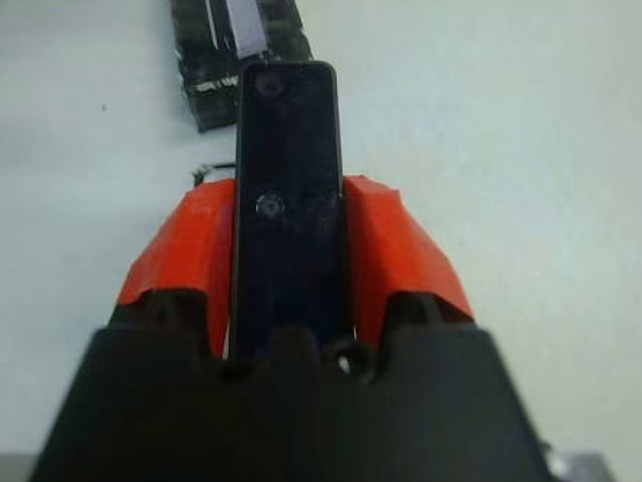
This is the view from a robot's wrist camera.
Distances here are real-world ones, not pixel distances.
How long would a straight line from point (61, 337) to point (185, 41) be? A rough figure will do. Reply in plain English. distance from point (61, 337) to point (185, 41) is roughly 12 centimeters
How far is point (314, 196) to point (242, 216)? A rough figure will do. Reply in plain English. Going straight from point (314, 196) to point (242, 216) covers 2 centimeters.
How far apart, point to point, are point (258, 172) and point (509, 2)? A rough figure will do. Reply in plain English. The vector from point (258, 172) to point (509, 2) has a length of 16 centimeters.
How far into the scene is point (242, 216), counting from the camera? A rough figure will do. Reply in plain English. The range from the camera to point (242, 216) is 11 centimeters.
Tell me the distance from the viewpoint to point (258, 172). A rough figure will do. Reply in plain English. The distance between the camera and point (258, 172) comes out to 11 centimeters.
Looking at this photo, is point (61, 337) farther from the camera than point (314, 196)? Yes.
Looking at this photo, is point (509, 2) or point (498, 157) farther from where the picture was taken? Reply in plain English. Of point (509, 2) and point (498, 157), the one farther from the camera is point (509, 2).
